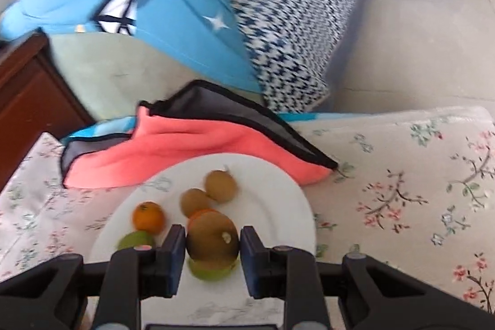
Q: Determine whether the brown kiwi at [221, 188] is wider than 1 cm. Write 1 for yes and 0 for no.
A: 1
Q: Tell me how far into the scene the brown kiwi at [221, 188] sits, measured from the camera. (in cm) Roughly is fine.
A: 28 cm.
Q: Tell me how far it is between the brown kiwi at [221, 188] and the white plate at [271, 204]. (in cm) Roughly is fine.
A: 5 cm.
